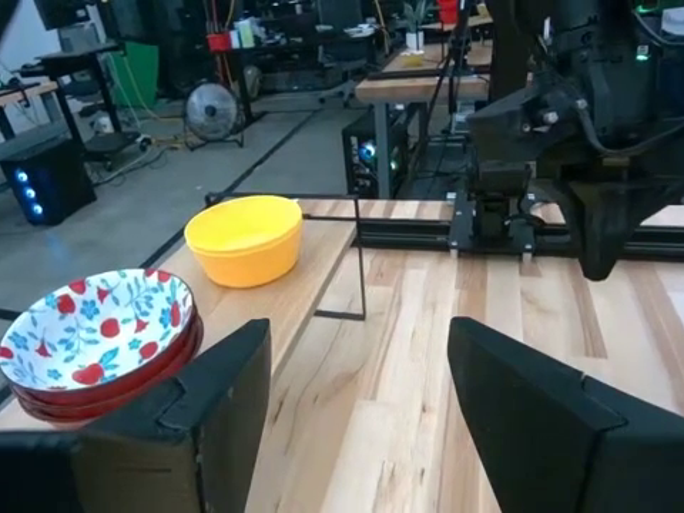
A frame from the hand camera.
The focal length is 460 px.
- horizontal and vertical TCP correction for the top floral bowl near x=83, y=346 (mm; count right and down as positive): [-184, 117]
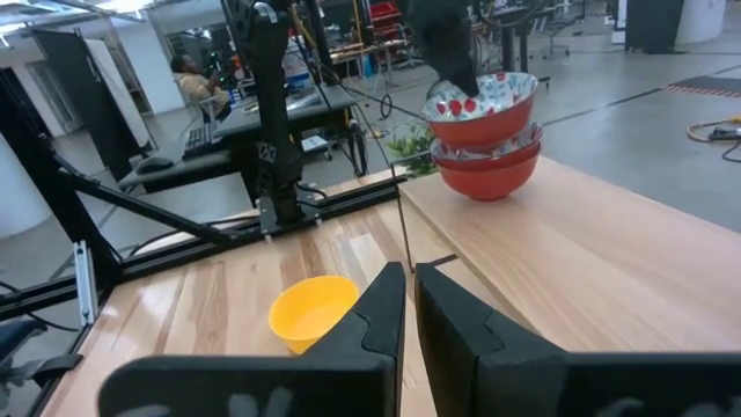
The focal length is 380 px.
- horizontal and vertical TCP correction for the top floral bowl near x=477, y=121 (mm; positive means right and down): [87, -10]
